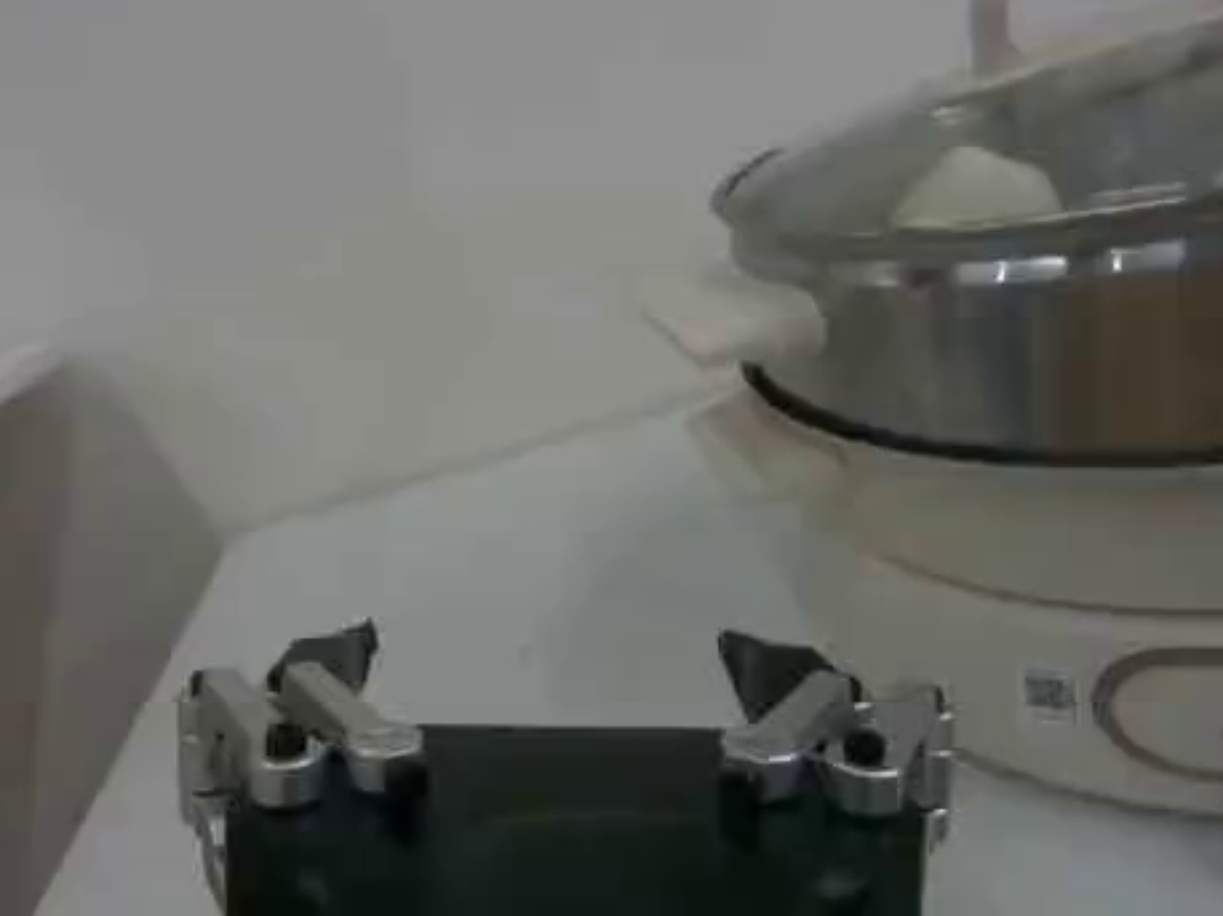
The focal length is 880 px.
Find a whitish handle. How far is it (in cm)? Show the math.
Pixel: (735, 316)
Endpoints: (652, 322), (816, 303)
Span in pixels = √((816 − 652)² + (322 − 303)²) = 165 px
Real span ≈ 5.9 cm
Depth = focal length × real span ÷ span in pixels = 880 × 5.9 ÷ 165 = 31.5 cm
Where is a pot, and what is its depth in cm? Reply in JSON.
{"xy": [1042, 279], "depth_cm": 22.6}
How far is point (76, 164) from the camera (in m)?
0.668
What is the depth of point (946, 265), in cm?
24.1
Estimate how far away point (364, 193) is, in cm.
68.0
